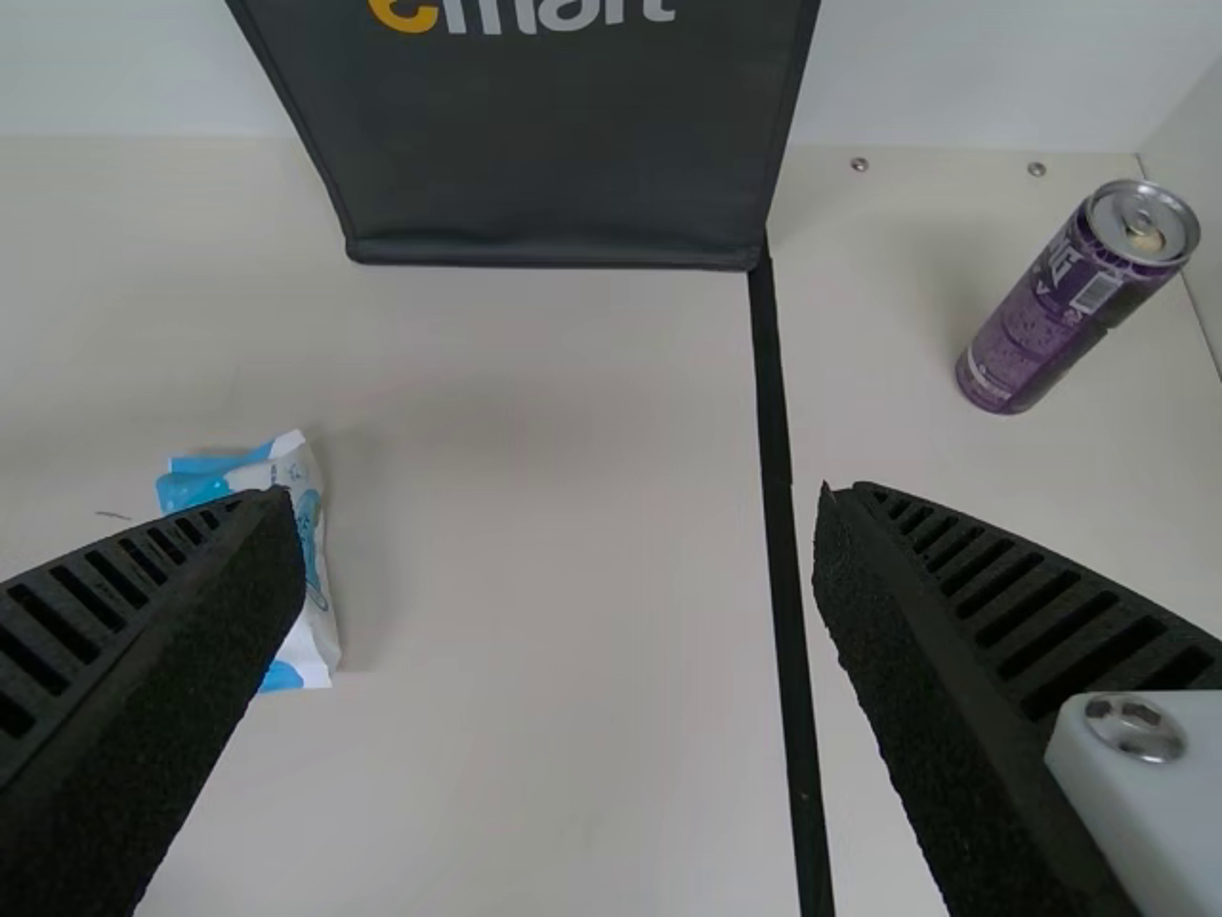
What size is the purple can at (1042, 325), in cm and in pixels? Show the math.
Real size ≈ 15.7 cm
Edge pixels: (969, 399), (1173, 195)
Size in pixels = √((1173 - 969)² + (399 - 195)²) = 288 px
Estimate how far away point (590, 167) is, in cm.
46.8
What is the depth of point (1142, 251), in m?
0.365
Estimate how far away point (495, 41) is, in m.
0.391
